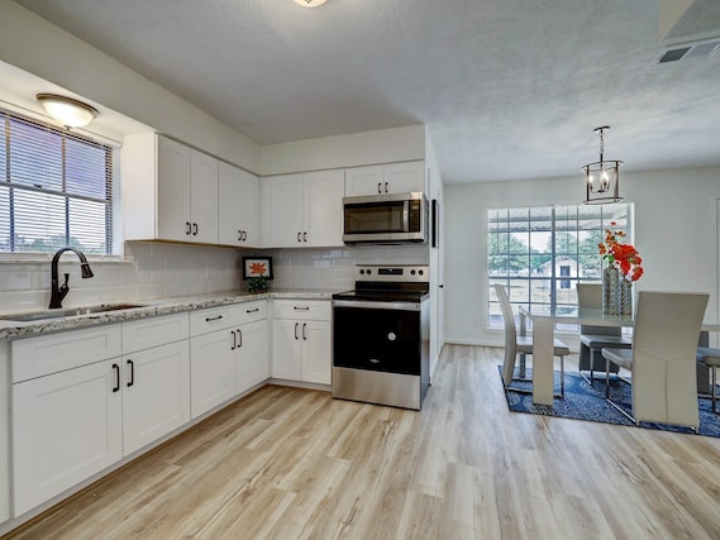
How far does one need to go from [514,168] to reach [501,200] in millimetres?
691

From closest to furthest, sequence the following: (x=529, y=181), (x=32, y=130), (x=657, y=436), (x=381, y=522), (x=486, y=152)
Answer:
(x=381, y=522) → (x=32, y=130) → (x=657, y=436) → (x=486, y=152) → (x=529, y=181)

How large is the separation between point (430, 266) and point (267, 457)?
7.11 feet

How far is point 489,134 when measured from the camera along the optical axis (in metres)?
3.26

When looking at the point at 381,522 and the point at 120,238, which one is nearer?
the point at 381,522

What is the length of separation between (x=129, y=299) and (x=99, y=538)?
1502 millimetres

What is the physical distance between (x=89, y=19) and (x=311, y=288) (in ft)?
8.69

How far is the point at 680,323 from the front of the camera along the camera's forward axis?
7.69 ft

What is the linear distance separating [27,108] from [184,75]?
2.96ft

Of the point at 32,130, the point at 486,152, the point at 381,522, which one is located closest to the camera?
the point at 381,522

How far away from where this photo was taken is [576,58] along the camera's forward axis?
2063 mm

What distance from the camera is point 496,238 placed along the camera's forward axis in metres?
5.11

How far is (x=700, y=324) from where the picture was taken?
2322 millimetres

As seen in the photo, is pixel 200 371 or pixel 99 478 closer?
pixel 99 478

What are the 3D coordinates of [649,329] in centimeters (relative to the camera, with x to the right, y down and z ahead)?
(209, 43, 241)

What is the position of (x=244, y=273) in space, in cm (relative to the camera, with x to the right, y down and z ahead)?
(-128, 4, 358)

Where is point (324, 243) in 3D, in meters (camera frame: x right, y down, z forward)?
(-0.37, -0.27, 3.36)

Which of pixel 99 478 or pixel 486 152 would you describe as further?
pixel 486 152

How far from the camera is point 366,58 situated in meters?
2.06

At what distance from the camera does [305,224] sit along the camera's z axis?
3429mm

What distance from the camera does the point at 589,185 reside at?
3.09 metres

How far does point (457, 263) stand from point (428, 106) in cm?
295

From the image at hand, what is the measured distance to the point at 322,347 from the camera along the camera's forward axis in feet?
9.95
